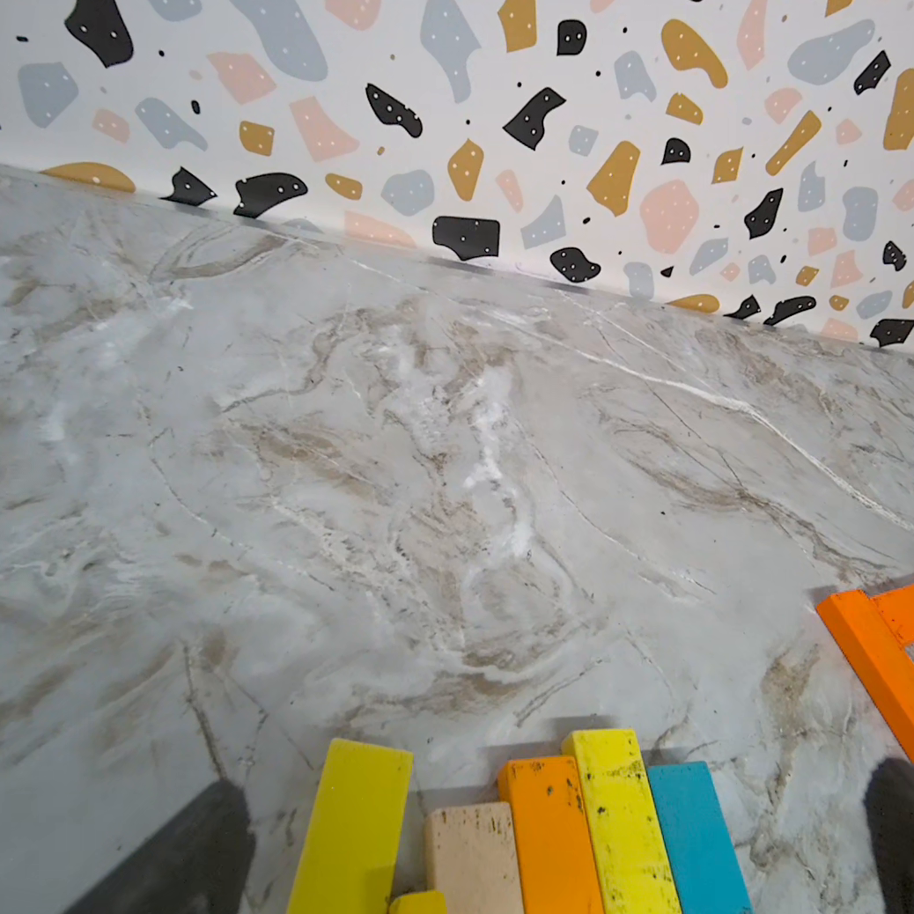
the deep yellow block at pixel (x=343, y=880) lateral side vs the fingertips ... Left.
side shift to align with the blue block at pixel (x=718, y=913) ... Right: 0.066 m.
remaining gripper advance to the deep yellow block at pixel (x=343, y=880) ... 0.049 m.
Aim at the blue block at pixel (x=718, y=913) image vertical direction ... Down.
EE-frame vertical error the deep yellow block at pixel (x=343, y=880) ... Down: 0.102 m.
